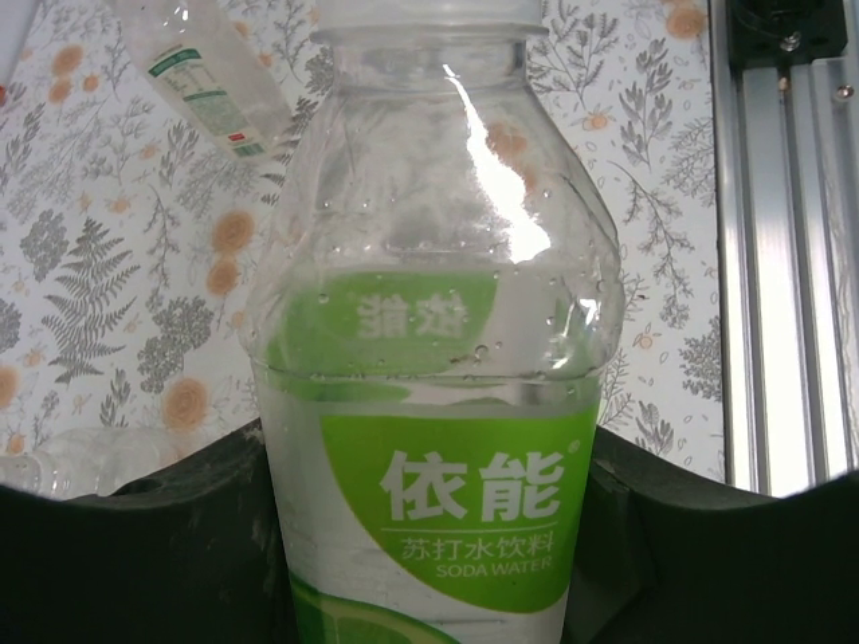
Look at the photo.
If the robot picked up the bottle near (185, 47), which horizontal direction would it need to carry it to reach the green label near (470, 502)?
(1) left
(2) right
(2) right
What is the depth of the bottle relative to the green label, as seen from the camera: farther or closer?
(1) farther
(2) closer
(1) farther
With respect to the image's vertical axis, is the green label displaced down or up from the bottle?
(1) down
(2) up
(1) down
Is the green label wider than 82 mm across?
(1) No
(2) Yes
(1) No
